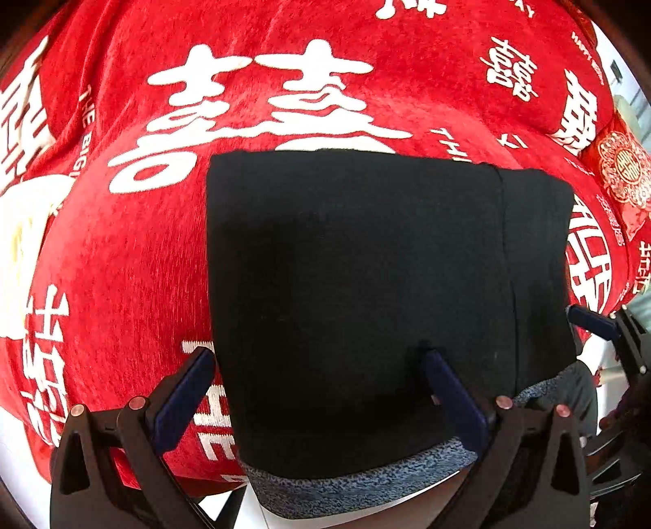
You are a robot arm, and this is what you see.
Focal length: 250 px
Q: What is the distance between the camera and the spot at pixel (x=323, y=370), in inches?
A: 4 in
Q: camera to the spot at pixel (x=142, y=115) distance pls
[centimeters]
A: 26 cm
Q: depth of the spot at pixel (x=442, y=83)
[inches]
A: 13 in
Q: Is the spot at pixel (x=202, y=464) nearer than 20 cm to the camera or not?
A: yep
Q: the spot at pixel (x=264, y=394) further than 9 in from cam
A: nope
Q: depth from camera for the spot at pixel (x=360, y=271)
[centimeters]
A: 11 cm
